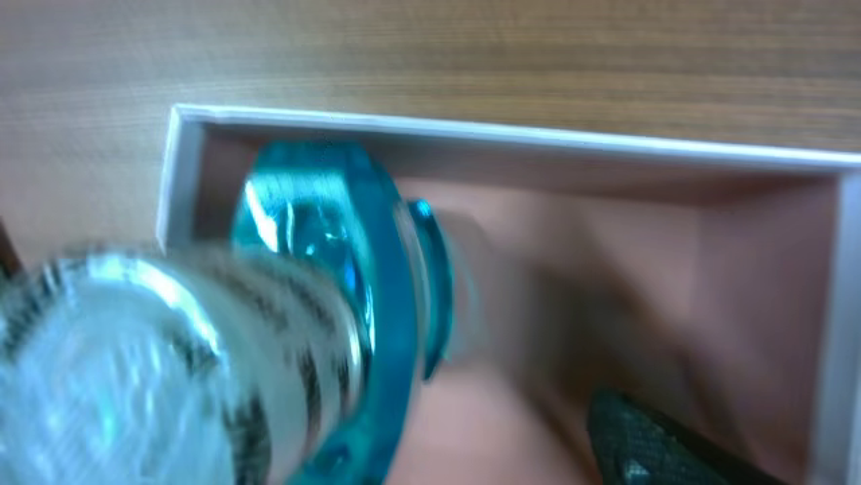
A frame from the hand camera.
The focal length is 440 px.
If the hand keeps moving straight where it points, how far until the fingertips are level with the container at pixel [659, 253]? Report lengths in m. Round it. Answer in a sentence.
The forward distance from the fingertips along the tool axis to the container at pixel [659, 253] is 0.11 metres.
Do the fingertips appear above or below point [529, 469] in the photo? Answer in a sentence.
The fingertips appear above point [529, 469] in the photo.
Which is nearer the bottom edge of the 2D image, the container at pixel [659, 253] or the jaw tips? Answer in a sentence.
The jaw tips are closer to the bottom edge than the container at pixel [659, 253].
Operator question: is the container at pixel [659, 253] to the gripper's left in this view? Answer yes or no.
no
